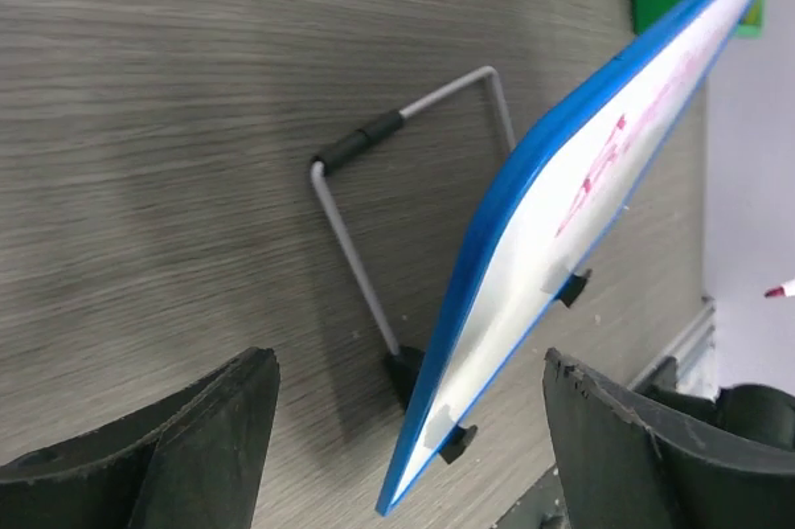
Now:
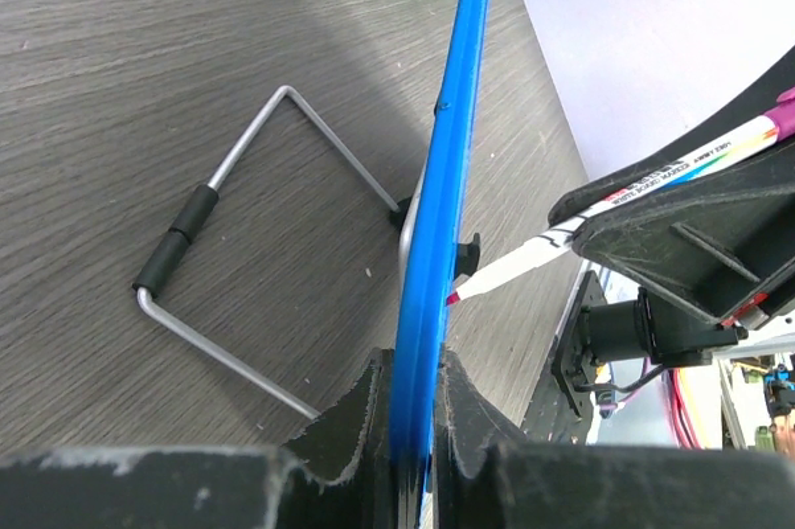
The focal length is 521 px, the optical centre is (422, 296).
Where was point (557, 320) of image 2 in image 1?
[625, 386]
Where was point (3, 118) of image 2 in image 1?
[284, 1]
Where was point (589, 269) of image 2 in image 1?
[672, 354]
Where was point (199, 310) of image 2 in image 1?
[351, 214]
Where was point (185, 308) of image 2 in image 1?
[342, 208]
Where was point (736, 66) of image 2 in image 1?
out of view
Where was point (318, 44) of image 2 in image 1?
[522, 45]
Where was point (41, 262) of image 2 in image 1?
[263, 119]
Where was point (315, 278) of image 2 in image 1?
[444, 236]
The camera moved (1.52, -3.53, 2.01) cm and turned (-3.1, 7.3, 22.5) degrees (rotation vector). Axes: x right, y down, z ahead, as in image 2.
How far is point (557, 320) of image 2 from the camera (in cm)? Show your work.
Same point in image 1: (625, 386)
Lens distortion: small
Without the rotation = (625, 386) rotated by (3.1, -7.3, -22.5) degrees = (565, 287)
Shift in y = 287 - 320 = -33 px
Pixels from centre = 287 - 296 = -9 px
Depth = (focal length * move down - pixels from centre * move ahead) / shift = (521 * (-3.53) - (-9) * 2.01) / (-33) = (-1839.13 - (-18.09)) / (-33) = -1821.04 / (-33) = 55.2 cm
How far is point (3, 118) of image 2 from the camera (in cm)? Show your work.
Same point in image 1: (284, 1)
Lens distortion: small
Without the rotation = (284, 1) rotated by (3.1, -7.3, -22.5) degrees = (86, 41)
Shift in x = 86 - 3 = 83 px
Pixels from centre = 86 - 422 = -336 px
Depth = (focal length * move right - pixels from centre * move ahead) / shift = (521 * 1.52 - (-336) * 2.01) / 83 = (791.92 - (-675.36)) / 83 = 1467.28 / 83 = 17.7 cm
